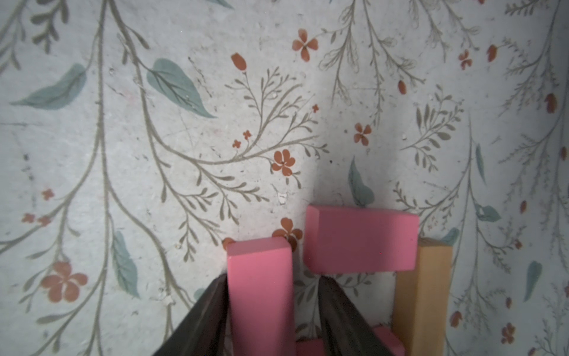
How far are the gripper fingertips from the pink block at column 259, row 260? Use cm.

About 2.2 centimetres.

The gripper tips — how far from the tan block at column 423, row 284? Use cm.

About 8.5 centimetres.

